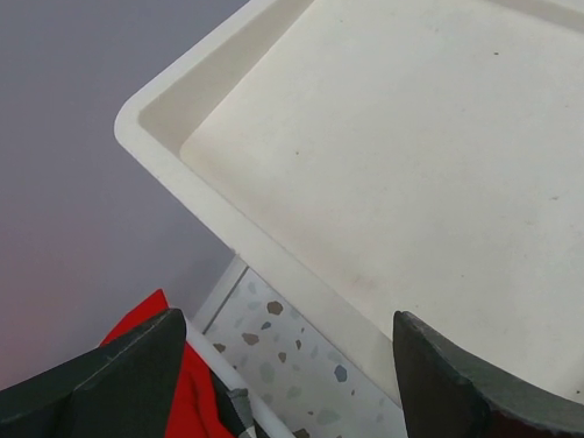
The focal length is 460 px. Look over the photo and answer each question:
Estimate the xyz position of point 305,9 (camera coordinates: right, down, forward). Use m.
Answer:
(0.008, -0.125, 0.278)

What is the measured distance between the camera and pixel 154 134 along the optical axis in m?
0.25

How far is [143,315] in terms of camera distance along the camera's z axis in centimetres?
39.3

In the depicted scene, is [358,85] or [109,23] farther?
[109,23]

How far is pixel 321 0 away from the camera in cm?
27.8

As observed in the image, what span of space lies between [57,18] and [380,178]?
23.2 cm

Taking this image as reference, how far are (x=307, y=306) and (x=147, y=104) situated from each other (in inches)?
5.78

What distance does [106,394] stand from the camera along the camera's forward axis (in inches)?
3.53

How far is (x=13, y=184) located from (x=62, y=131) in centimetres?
4.9

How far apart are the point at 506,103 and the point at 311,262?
0.12 metres

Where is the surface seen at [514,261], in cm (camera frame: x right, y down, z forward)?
(8.9, 1.7, 17.6)

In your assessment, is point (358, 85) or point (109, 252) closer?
point (358, 85)

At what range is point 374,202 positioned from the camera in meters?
0.21

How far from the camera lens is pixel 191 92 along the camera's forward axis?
259 millimetres

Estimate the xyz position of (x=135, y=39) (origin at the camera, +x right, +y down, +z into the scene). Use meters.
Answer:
(-0.113, -0.130, 0.340)

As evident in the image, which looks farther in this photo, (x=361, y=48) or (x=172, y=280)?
(x=172, y=280)

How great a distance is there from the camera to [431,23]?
9.47 inches

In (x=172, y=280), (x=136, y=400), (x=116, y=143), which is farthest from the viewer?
(x=172, y=280)

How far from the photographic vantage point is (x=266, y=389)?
0.44 metres

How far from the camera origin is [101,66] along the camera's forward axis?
1.082 ft

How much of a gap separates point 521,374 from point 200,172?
18.5 cm

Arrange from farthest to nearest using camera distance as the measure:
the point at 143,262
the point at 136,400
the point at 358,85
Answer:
the point at 143,262 > the point at 358,85 > the point at 136,400

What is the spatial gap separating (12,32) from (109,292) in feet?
0.73
